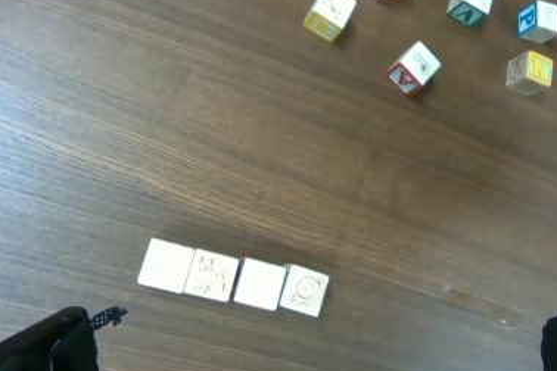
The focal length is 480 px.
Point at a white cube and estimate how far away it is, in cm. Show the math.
Location: (307, 281)
Edges: (296, 310), (308, 270)
Size in the image = √((308 − 296)² + (310 − 270)²) = 42 px
Actual size ≈ 2.8 cm
Depth = focal length × actual size ÷ size in the image = 480 × 2.8 ÷ 42 = 32.0 cm
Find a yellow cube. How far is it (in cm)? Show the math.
Location: (529, 66)
Edges: (507, 73), (551, 73)
Size in the image = 551 − 507 = 44 px
Actual size ≈ 4.0 cm
Depth = focal length × actual size ÷ size in the image = 480 × 4.0 ÷ 44 = 43.6 cm
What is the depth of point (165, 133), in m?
0.357
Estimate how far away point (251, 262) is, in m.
0.331
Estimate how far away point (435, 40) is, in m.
0.457
